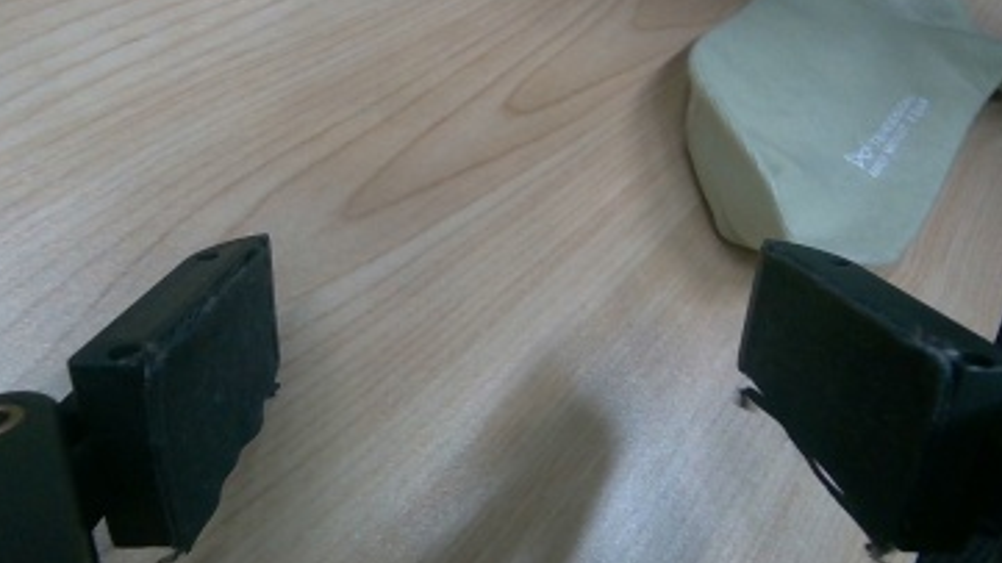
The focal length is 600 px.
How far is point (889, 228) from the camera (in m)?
0.154
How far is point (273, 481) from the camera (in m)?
0.094
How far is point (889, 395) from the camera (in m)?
0.068
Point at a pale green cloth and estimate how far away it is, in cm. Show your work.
Position in the image: (850, 73)
Endpoints: (735, 18), (931, 198)
Span in the image = sqrt((931 - 735)^2 + (198 - 18)^2) = 266 px
Real span ≈ 7.6 cm
Distance = focal length * real span / span in the image = 600 * 7.6 / 266 = 17.1 cm
